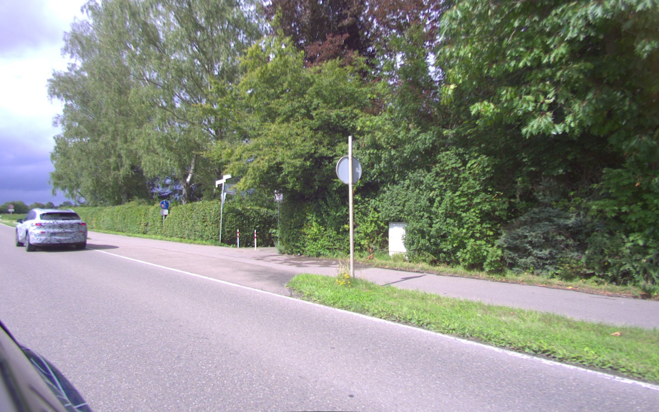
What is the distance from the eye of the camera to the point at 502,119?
23.8 feet

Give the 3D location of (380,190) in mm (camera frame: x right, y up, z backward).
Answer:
(1945, 505, -11976)

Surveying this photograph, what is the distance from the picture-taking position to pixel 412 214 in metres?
10.5

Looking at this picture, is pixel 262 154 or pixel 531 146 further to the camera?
pixel 262 154

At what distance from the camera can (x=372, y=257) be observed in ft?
38.2

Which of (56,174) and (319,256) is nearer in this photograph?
(319,256)

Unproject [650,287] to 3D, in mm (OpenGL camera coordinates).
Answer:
(6521, -1612, -6836)

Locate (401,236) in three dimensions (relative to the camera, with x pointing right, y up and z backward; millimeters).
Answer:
(2560, -1014, -11373)

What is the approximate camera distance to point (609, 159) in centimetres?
914

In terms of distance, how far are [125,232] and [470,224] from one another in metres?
27.9

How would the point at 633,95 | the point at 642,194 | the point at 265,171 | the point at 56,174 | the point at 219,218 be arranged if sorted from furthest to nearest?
1. the point at 56,174
2. the point at 219,218
3. the point at 265,171
4. the point at 642,194
5. the point at 633,95

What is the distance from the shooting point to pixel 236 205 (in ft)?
70.2

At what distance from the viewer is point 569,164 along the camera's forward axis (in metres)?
8.48

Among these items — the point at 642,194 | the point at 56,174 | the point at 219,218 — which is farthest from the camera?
the point at 56,174

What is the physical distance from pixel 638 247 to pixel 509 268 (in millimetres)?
2736

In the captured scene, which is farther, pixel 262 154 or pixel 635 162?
pixel 262 154

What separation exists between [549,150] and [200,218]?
17.0 m

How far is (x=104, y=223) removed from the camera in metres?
32.0

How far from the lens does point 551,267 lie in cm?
853

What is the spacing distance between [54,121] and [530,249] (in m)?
43.0

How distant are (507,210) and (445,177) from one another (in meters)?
1.92

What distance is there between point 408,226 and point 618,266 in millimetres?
5195

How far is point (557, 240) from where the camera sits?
8.42 m
